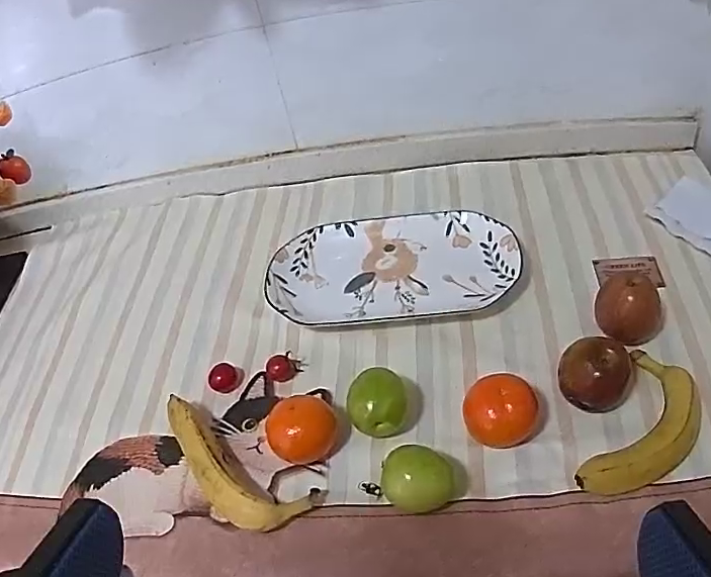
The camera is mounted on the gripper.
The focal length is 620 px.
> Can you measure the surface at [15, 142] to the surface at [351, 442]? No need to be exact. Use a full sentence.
Between the surface at [15, 142] and the surface at [351, 442], the distance is 67 cm.
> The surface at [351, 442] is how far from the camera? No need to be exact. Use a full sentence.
From the viewpoint of this photo, the surface at [351, 442] is 55 cm away.
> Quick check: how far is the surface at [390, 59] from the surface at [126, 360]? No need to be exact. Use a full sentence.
A string stretched from the surface at [390, 59] to the surface at [126, 360] would measure 47 cm.
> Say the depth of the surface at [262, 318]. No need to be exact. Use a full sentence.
The surface at [262, 318] sits 67 cm from the camera.
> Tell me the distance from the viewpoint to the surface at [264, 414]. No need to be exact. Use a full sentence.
The surface at [264, 414] sits 59 cm from the camera.
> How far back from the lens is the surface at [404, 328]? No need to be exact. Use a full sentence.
From the look of it, the surface at [404, 328] is 63 cm from the camera.
